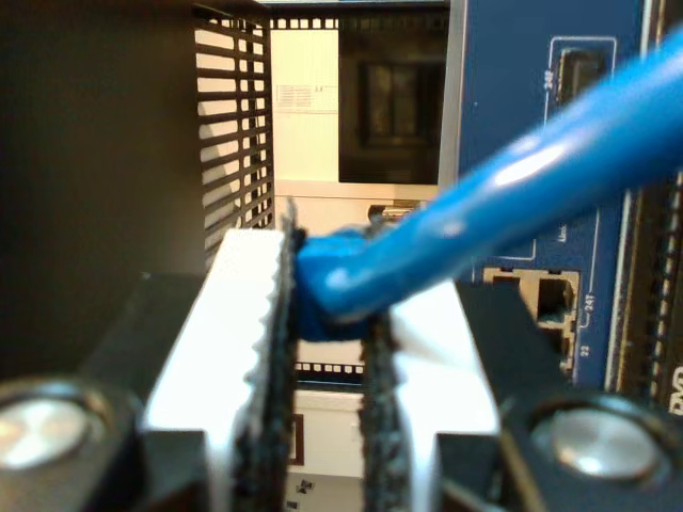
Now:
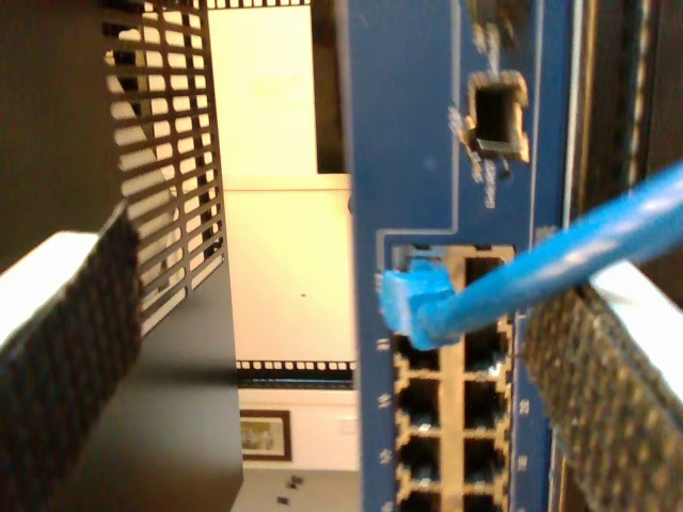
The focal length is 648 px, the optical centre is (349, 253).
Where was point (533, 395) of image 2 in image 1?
hidden
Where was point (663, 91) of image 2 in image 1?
out of view
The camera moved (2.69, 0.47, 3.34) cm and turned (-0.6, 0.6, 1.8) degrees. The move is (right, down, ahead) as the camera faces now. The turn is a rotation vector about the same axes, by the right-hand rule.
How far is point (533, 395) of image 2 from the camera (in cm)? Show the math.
In image 1: hidden, so can't triangulate
Depth by eye ≈ 19.2 cm
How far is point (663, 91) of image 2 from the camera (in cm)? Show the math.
In image 1: out of view, so can't triangulate
Depth by eye ≈ 14.9 cm
